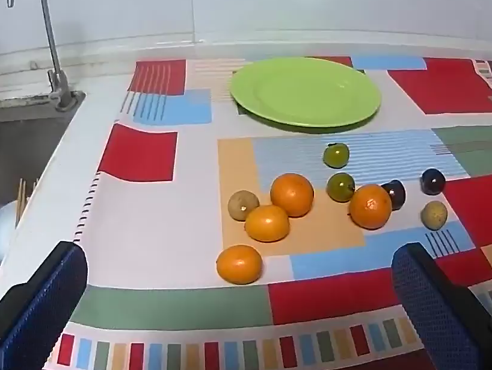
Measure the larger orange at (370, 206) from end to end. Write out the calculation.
True size ~ 4.0 cm
Edges: (358, 225), (382, 188)
Apparent size = sqrt((382 - 358)**2 + (225 - 188)**2) = 44 px
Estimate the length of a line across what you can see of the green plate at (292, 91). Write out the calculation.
True size ~ 21.9 cm
Edges: (230, 92), (379, 92)
Apparent size = 379 - 230 = 149 px
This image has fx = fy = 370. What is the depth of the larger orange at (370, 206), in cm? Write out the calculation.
Distance from the camera = focal length * true size / apparent size = 370 * 4.0 / 44 = 33.6 cm
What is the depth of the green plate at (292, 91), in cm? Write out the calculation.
Distance from the camera = focal length * true size / apparent size = 370 * 21.9 / 149 = 54.4 cm
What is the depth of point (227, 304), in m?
0.265
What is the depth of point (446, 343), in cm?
6.8
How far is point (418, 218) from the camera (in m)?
0.332
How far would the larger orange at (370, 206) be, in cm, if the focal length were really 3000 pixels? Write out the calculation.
Distance from the camera = focal length * true size / apparent size = 3000 * 4.0 / 44 = 272.7 cm
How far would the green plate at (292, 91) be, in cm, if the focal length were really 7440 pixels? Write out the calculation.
Distance from the camera = focal length * true size / apparent size = 7440 * 21.9 / 149 = 1093.5 cm
